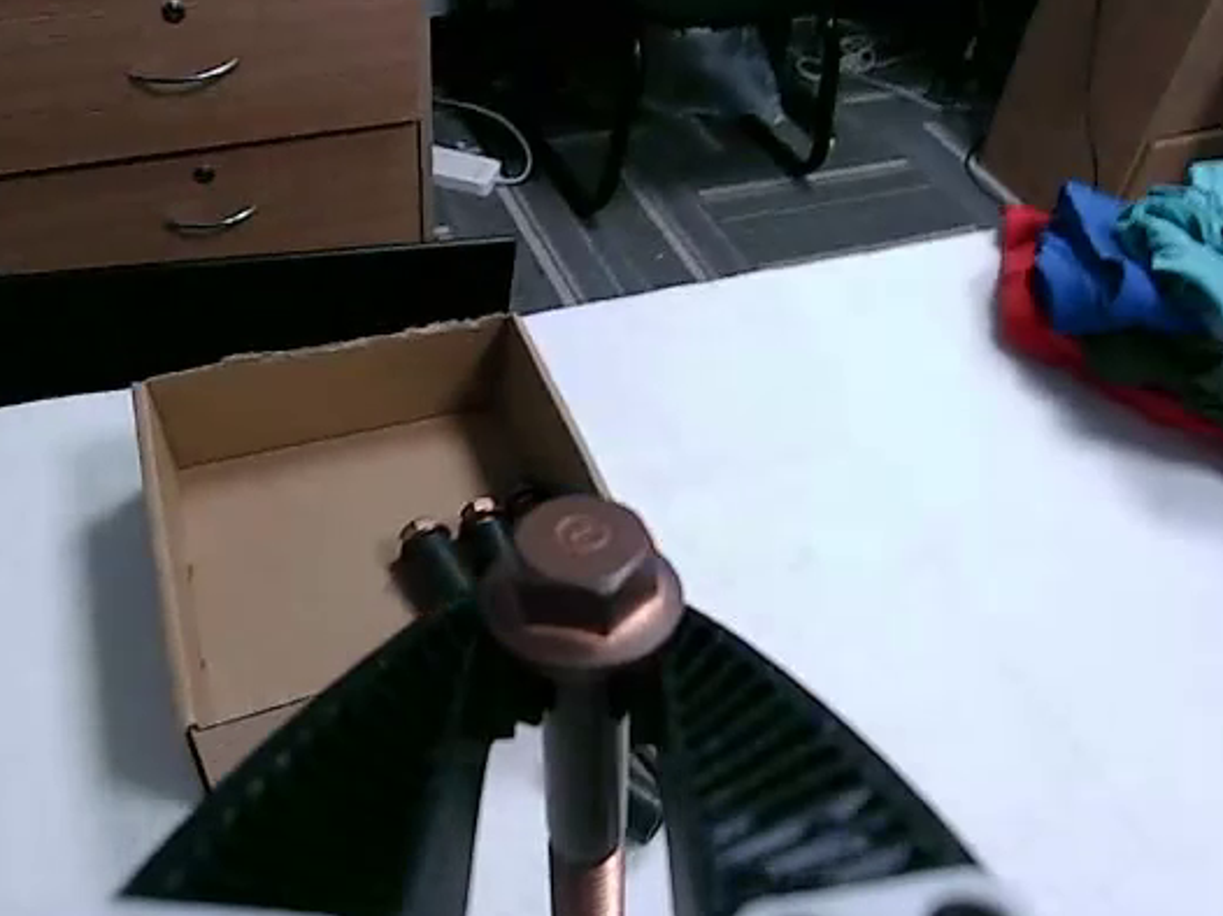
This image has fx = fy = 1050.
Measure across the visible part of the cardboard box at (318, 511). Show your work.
Actual span ≈ 15.9 cm
Edges: (162, 590), (555, 394)
Apparent span = √((555 − 162)² + (590 − 394)²) = 439 px
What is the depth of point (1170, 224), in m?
0.514
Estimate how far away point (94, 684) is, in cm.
36.1
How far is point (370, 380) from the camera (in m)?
0.433
